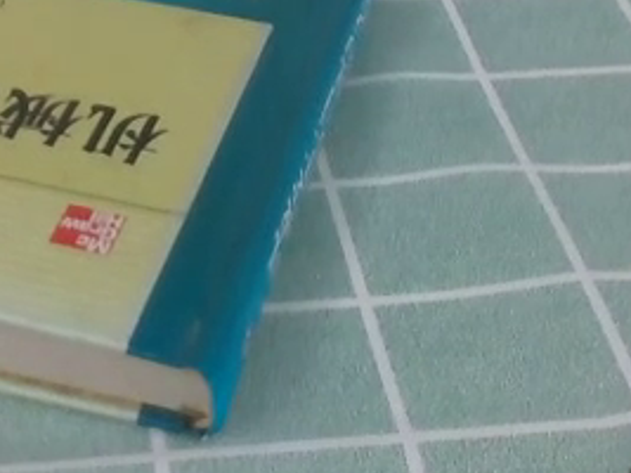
What distance is point (317, 159) from the camera at?
34.9 cm

Point (90, 299) is how far from point (3, 46)?
8.7 cm

Camera distance of point (603, 334)?
31.1 cm

Please tell me whether point (90, 299) or point (3, 46) is farther from the camera.
point (3, 46)

Give the depth of point (324, 400) relative to the camera.
29.0 cm

